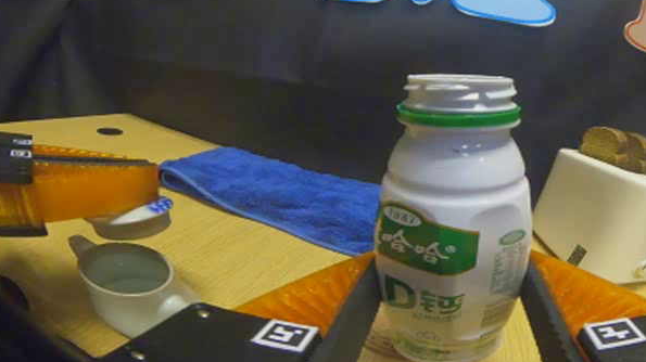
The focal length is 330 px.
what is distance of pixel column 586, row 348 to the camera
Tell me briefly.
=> Around 5.3 centimeters.
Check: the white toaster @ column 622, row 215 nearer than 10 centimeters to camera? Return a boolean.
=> false
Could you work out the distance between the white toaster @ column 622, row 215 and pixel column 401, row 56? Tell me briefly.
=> Around 36.9 centimeters, point to point.
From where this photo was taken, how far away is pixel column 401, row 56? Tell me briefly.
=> 42.7 centimeters.
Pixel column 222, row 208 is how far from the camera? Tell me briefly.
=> Somewhere near 36.6 centimeters.
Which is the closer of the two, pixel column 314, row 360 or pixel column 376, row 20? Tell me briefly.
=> The closer one is pixel column 314, row 360.
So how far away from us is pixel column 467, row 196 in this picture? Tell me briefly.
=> Looks like 9.2 centimeters.
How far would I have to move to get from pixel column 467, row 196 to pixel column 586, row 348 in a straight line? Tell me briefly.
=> It's about 6.6 centimeters.
